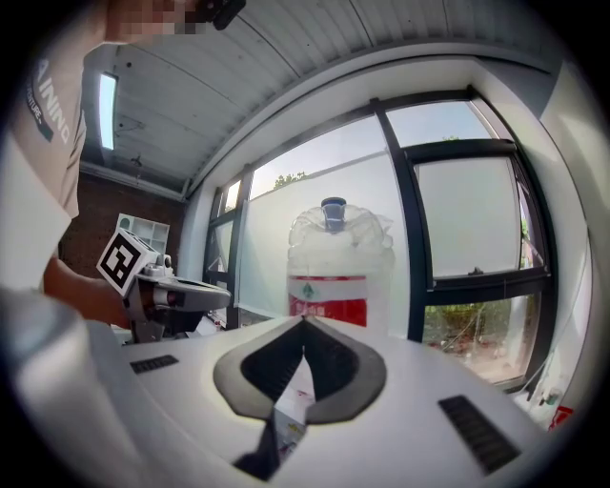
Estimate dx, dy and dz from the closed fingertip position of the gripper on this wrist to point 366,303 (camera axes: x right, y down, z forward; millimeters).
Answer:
(116, 53, 133)

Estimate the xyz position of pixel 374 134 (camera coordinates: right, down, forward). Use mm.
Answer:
(552, -906, 945)

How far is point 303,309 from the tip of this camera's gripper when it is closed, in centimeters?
17.5

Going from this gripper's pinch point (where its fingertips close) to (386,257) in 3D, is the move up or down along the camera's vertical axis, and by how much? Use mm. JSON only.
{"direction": "up", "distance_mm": 27}

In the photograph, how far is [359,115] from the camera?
1009 millimetres

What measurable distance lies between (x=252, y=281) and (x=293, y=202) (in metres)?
0.894

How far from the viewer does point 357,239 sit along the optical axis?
26.5 centimetres

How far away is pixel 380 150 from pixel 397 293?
100.4 cm

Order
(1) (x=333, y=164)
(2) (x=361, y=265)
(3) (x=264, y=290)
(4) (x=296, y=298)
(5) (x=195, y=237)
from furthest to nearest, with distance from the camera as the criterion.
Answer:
(5) (x=195, y=237) > (3) (x=264, y=290) > (1) (x=333, y=164) > (4) (x=296, y=298) > (2) (x=361, y=265)

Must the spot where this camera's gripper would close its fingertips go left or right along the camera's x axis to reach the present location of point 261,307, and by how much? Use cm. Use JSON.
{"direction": "left", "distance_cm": 42.3}

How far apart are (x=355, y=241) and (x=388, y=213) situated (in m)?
0.723

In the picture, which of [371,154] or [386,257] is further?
[371,154]

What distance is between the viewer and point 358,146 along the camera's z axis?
39.58 inches

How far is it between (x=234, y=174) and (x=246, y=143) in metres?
0.730

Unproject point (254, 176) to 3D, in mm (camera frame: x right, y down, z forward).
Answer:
(-712, -929, 1778)

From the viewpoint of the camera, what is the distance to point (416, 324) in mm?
565

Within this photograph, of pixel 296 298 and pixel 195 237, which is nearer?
pixel 296 298

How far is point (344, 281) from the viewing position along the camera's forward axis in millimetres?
245

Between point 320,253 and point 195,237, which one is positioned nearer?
point 320,253

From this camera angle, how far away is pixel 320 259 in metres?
0.266

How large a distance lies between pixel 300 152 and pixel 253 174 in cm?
79.6

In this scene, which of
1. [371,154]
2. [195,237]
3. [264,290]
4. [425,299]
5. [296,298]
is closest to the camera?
[296,298]

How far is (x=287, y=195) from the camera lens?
1.324 m

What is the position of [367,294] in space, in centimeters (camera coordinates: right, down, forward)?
(11.0, 8.9, 24.3)

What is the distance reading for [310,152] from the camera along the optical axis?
1.286 meters

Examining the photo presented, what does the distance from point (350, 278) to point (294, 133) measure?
5.560 feet

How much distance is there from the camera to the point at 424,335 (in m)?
0.601
